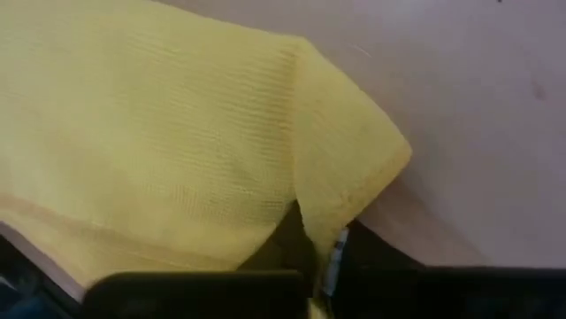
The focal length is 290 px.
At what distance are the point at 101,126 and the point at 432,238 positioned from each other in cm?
11.8

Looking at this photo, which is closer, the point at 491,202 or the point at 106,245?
the point at 491,202

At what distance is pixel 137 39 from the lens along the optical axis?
8.9 centimetres

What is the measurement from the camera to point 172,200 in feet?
0.342

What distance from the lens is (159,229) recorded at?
109mm

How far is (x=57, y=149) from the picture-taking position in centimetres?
11.2

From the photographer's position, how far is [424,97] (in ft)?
0.257

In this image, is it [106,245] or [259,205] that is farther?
[106,245]

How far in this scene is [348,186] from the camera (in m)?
0.087

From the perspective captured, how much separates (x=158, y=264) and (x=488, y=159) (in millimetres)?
122

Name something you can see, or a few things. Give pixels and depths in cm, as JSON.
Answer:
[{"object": "yellow towel", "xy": [340, 199], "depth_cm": 8.8}, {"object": "cloth", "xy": [177, 133], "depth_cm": 9.5}]

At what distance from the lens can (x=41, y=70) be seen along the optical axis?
103mm

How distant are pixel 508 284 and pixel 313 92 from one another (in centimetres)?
6.2

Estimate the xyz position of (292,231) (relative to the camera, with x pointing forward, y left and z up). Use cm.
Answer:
(7.6, -0.3, -1.9)

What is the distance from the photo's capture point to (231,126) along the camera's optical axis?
3.56 inches

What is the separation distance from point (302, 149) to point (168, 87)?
4.8 cm

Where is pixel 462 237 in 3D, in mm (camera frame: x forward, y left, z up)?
(84, -53, -23)

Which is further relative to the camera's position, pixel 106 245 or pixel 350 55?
pixel 106 245
